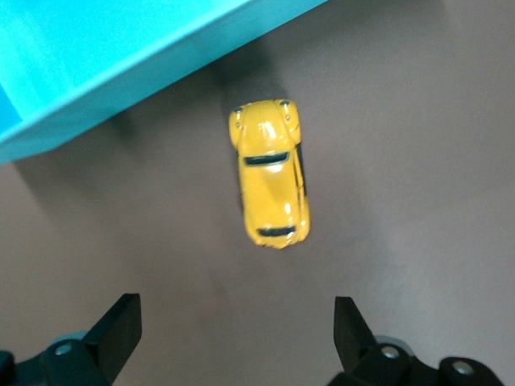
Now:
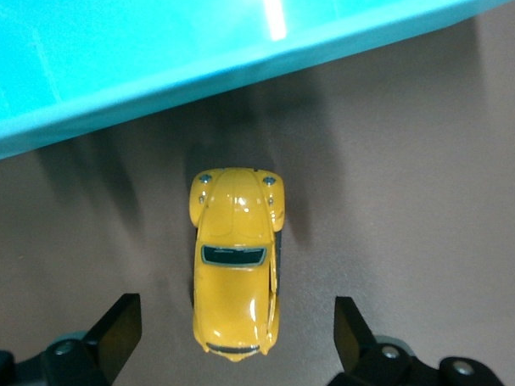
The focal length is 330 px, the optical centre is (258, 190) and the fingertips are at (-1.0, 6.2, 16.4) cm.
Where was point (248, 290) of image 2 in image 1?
[281, 181]
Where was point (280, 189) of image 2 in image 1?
[293, 109]
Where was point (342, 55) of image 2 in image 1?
out of view
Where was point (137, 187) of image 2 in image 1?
[190, 131]
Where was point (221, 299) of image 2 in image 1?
[262, 190]
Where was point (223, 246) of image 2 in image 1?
[258, 154]
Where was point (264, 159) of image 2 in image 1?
[279, 91]
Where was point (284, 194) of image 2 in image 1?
[298, 113]
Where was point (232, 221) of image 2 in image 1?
[262, 135]
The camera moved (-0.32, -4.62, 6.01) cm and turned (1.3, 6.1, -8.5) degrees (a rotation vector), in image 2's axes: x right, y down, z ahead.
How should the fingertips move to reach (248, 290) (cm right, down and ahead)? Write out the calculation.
Same point in image 1: (281, 181)
Lens distortion: small
Without the rotation = (281, 181) rotated by (-1.3, -6.1, 8.5) degrees = (246, 189)
Shift in y = 189 − 290 = -101 px
Pixels from centre = 189 − 190 = -1 px
Depth = (focal length × move down − pixels from centre × move ahead) / shift = (330 × (-4.62) − (-1) × 6.01) / (-101) = (-1524.6 − (-6.01)) / (-101) = -1518.59 / (-101) = 15.0 cm
Right of the camera = (x − centre x) × depth / focal length = (248 − 258) × 15.0 / 330 = -0.5 cm
Down from the camera = (y − centre y) × depth / focal length = (290 − 190) × 15.0 / 330 = 4.5 cm
Offset = (right, down, depth) − fingertips = (-0.5, 4.5, 15.0) − (-1.0, 6.2, 16.4) = (0.5, -1.7, -1.4) cm
Between the fingers? maybe
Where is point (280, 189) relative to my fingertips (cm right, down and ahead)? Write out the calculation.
Same point in image 1: (293, 109)
Lens distortion: small
Without the rotation = (293, 109) rotated by (-1.3, -6.1, 8.5) degrees = (269, 121)
Shift in y = 121 − 189 = -68 px
Pixels from centre = 121 − 190 = -69 px
Depth = (focal length × move down − pixels from centre × move ahead) / shift = (330 × (-4.62) − (-69) × 6.01) / (-68) = (-1524.6 − (-414.69)) / (-68) = -1109.91 / (-68) = 16.3 cm
Right of the camera = (x − centre x) × depth / focal length = (280 − 258) × 16.3 / 330 = 1.1 cm
Down from the camera = (y − centre y) × depth / focal length = (189 − 190) × 16.3 / 330 = 0.0 cm
Offset = (right, down, depth) − fingertips = (1.1, 0.0, 16.3) − (-1.0, 6.2, 16.4) = (2.1, -6.2, -0.1) cm
Between the fingers? no
